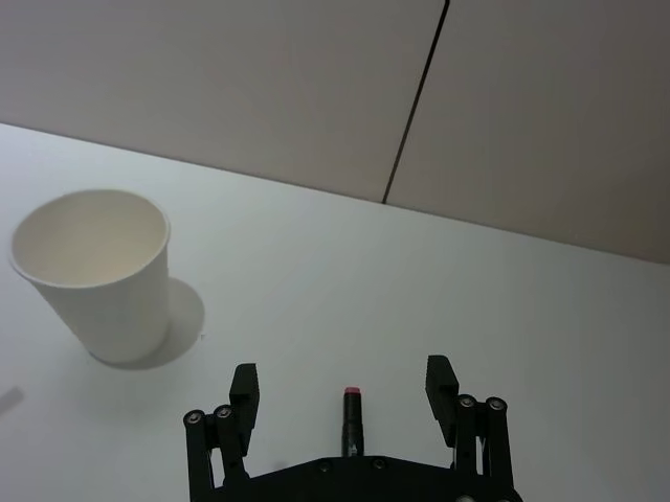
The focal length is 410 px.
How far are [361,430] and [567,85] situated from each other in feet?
1.156

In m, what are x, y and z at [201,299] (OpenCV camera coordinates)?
(-0.118, 0.043, 0.371)

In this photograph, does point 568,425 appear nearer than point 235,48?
Yes

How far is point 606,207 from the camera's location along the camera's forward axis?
1.521ft

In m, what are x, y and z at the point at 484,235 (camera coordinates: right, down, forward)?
(0.183, -0.019, 0.495)

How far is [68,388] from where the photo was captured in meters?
0.301

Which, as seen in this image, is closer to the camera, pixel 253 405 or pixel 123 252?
pixel 253 405

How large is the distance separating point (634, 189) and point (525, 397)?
264 millimetres

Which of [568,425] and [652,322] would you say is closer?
[568,425]

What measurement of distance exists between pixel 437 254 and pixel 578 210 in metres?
0.175

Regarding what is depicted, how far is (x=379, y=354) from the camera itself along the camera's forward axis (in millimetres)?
365

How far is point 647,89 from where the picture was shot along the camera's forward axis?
0.368m

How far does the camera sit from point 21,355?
1.024 ft

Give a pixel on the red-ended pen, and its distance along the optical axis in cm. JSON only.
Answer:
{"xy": [353, 417], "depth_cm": 30.5}

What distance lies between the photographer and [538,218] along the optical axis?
48.8cm

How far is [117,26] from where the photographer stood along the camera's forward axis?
390mm

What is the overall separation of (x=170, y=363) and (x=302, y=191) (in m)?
0.251

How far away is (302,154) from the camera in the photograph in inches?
18.43
